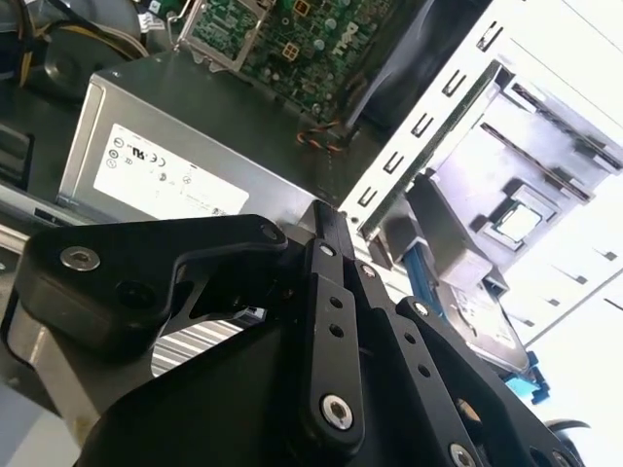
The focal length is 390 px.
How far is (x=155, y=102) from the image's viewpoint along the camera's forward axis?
0.20m

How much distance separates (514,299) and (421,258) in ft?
0.61

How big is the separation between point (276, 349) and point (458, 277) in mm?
212

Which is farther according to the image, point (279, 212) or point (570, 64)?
point (570, 64)

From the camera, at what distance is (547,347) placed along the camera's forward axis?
508 mm

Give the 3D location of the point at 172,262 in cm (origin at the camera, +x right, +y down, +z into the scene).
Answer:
(-2.9, 0.6, 8.2)

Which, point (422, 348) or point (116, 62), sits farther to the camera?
point (116, 62)

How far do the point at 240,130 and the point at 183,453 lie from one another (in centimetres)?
20.3

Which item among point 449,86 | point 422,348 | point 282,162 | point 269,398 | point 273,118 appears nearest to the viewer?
point 269,398

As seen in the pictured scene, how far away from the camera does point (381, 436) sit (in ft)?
0.22

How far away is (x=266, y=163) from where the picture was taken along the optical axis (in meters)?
0.21

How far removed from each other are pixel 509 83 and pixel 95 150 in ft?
0.99

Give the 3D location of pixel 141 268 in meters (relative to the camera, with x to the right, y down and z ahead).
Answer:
(-0.034, 0.007, 0.076)

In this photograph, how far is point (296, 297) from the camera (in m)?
0.10

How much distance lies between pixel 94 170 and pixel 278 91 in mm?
170

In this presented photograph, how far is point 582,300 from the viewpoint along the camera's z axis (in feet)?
1.51

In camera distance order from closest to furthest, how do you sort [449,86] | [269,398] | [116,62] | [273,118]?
[269,398], [449,86], [273,118], [116,62]

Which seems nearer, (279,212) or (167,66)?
(279,212)

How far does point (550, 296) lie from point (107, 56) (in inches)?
20.78

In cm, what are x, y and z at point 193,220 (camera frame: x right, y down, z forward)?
(-3.0, -0.3, 9.8)

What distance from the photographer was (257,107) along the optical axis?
28.7cm

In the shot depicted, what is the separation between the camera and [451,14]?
173mm

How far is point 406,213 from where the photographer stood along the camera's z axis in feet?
1.28
